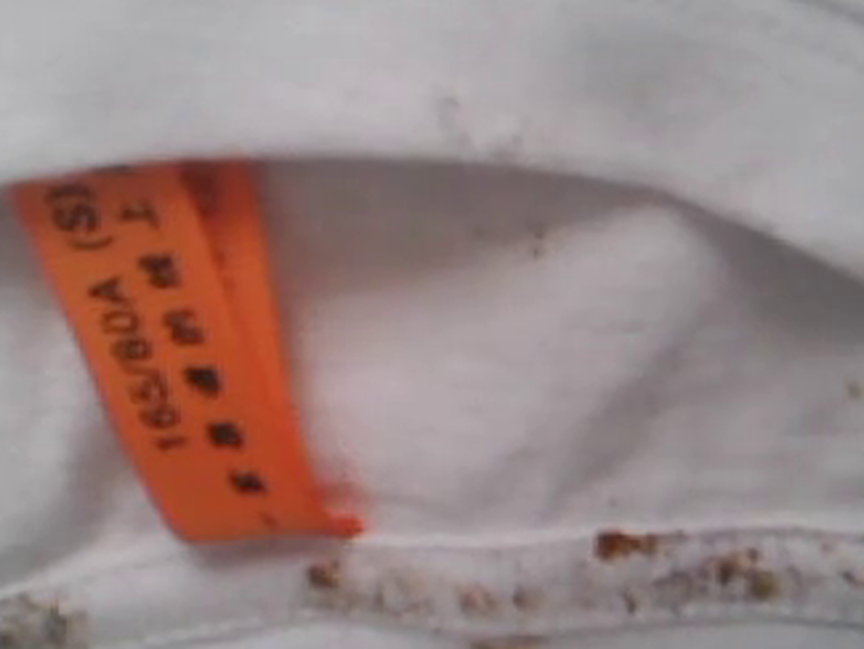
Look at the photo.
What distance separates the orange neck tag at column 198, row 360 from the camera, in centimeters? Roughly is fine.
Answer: Estimated at 10 centimeters.
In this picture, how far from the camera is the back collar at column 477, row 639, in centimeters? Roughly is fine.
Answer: It's roughly 12 centimeters from the lens.
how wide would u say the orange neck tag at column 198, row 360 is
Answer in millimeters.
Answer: I'd put it at 16 millimeters.
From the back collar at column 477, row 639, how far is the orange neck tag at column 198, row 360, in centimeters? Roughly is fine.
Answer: About 4 centimeters apart.
